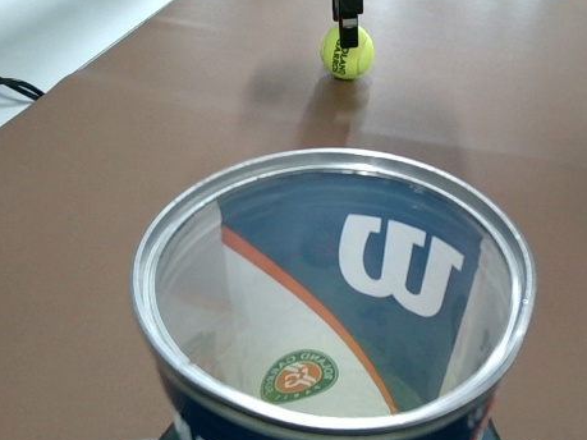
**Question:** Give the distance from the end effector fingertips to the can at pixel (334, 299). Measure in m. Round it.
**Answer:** Around 0.04 m to the can at pixel (334, 299).

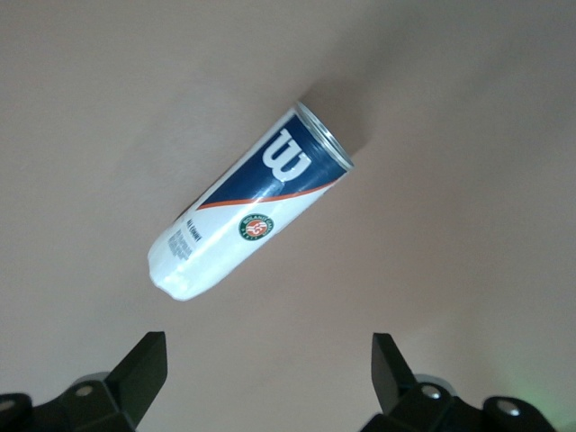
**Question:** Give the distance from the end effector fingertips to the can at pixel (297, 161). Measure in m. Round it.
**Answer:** Around 0.15 m to the can at pixel (297, 161).

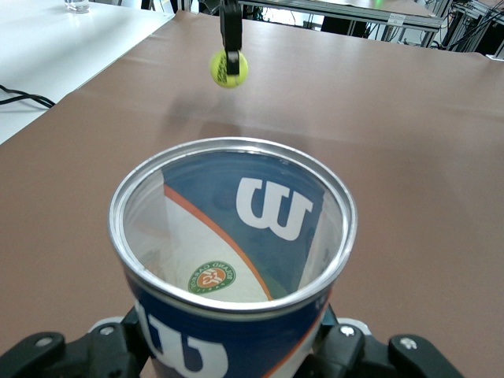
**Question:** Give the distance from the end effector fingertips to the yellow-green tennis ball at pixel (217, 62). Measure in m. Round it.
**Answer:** Around 0.41 m to the yellow-green tennis ball at pixel (217, 62).

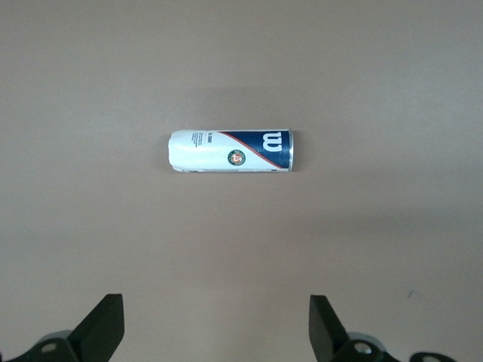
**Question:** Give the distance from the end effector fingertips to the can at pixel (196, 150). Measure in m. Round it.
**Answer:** Around 0.39 m to the can at pixel (196, 150).

